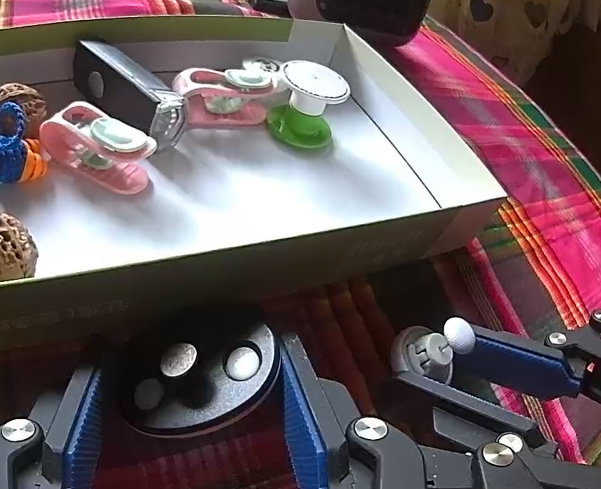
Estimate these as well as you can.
farther from viewpoint pixel (388, 311) vs the black round disc located at (198, 382): Pixel (388, 311).
farther from viewpoint the green box located at (22, 314) vs pixel (463, 148): Pixel (463, 148).
farther from viewpoint pixel (315, 385) vs pixel (61, 201): Pixel (61, 201).
farther from viewpoint pixel (348, 439) vs pixel (446, 366): Pixel (446, 366).
depth to pixel (416, 155): 22 cm.
